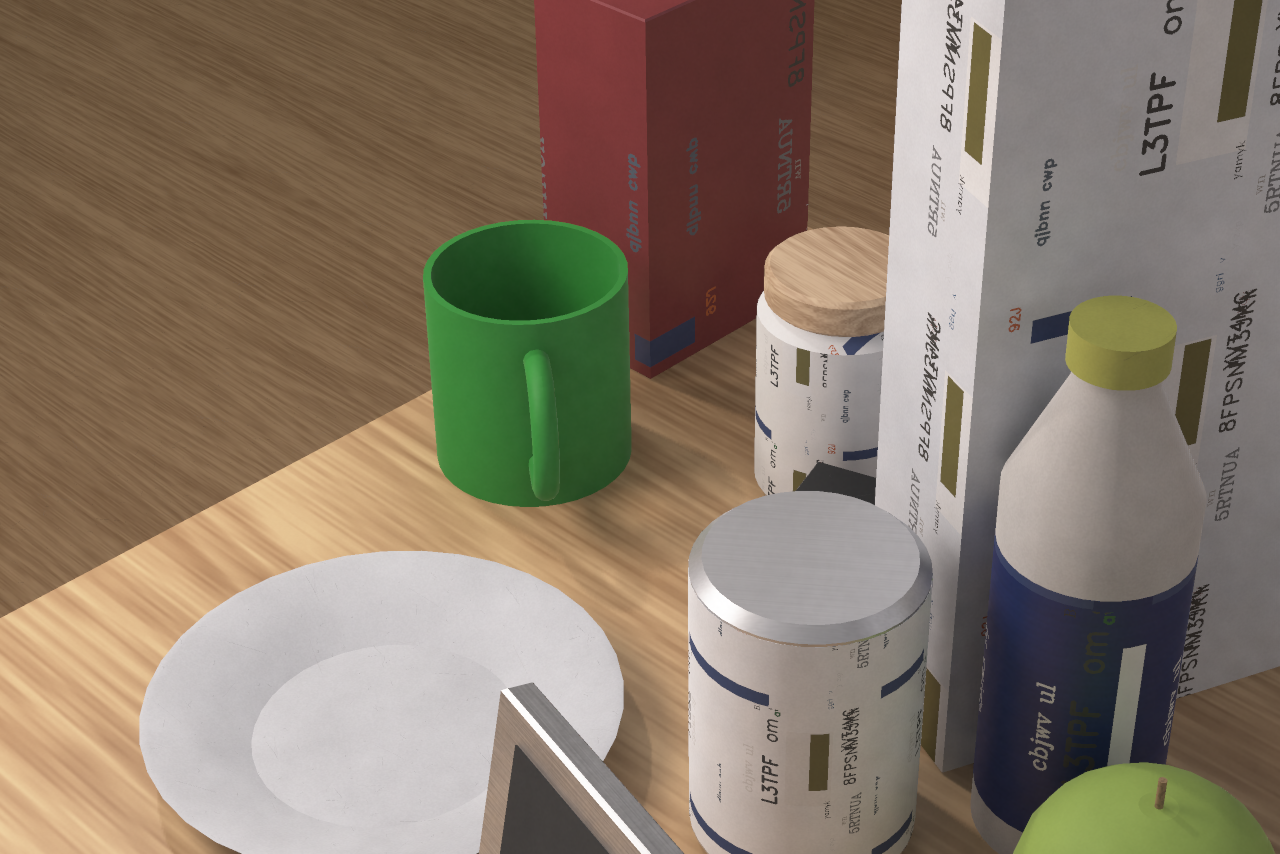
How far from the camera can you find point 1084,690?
68.6cm

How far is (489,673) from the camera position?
0.811m

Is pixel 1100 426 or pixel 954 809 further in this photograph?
pixel 954 809

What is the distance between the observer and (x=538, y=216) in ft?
8.936

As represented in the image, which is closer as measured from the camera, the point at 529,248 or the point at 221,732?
the point at 221,732

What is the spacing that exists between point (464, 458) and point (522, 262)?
8.6cm

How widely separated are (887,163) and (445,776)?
213.1 centimetres

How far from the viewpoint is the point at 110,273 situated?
2.629m

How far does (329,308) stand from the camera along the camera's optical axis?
2559 mm

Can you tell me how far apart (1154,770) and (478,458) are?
0.320 metres

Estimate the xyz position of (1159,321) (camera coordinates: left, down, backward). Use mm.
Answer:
(-147, -30, -648)

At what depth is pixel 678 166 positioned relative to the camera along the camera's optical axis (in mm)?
927

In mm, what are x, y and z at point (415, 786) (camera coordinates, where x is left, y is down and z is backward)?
(75, 120, -764)

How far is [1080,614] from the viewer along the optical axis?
670 mm

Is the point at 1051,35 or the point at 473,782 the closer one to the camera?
the point at 1051,35

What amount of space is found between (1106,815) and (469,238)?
0.373 m

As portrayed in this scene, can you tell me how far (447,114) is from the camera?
294.7cm
